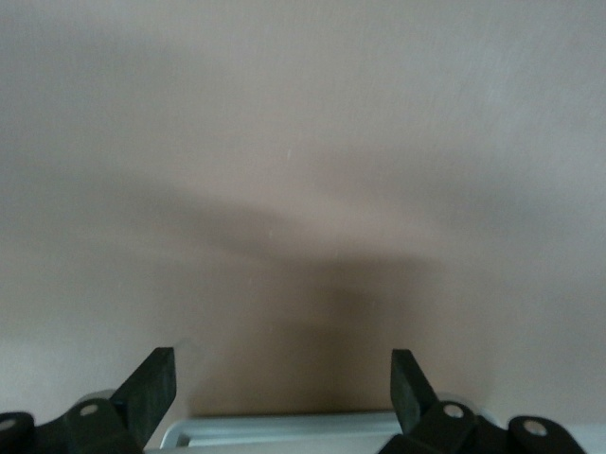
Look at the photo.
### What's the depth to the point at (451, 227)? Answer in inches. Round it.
Roughly 10 inches from the viewpoint.

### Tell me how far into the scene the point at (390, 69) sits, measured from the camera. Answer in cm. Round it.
Roughly 21 centimeters from the viewpoint.

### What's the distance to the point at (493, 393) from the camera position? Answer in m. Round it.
That's 0.32 meters.

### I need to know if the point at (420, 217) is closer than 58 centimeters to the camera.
yes

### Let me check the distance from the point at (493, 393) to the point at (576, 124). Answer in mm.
They're about 230 millimeters apart.

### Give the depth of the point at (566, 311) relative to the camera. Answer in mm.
Roughly 285 millimeters.

